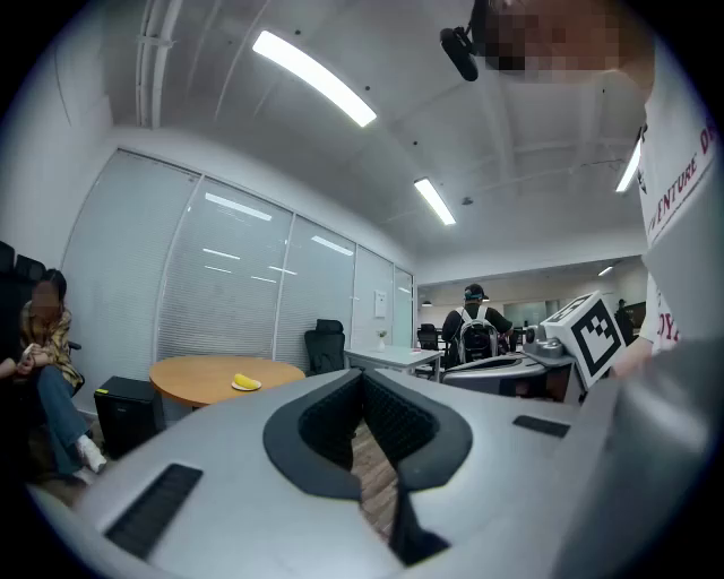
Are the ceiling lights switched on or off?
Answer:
The ceiling lights are switched on.
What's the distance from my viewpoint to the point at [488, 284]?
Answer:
Around 5.75 meters.
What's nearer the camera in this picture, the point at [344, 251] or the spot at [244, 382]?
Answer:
Closer: the spot at [244, 382]
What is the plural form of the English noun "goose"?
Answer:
The plural form of "goose" is "geese".
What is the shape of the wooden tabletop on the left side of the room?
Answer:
The wooden tabletop is round.
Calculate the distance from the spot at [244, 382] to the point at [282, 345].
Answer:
Best guess: 0.98 meters.
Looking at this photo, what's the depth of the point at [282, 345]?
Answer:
About 1.64 meters.
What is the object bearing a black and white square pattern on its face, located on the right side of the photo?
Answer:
A white block with a fiducial marker
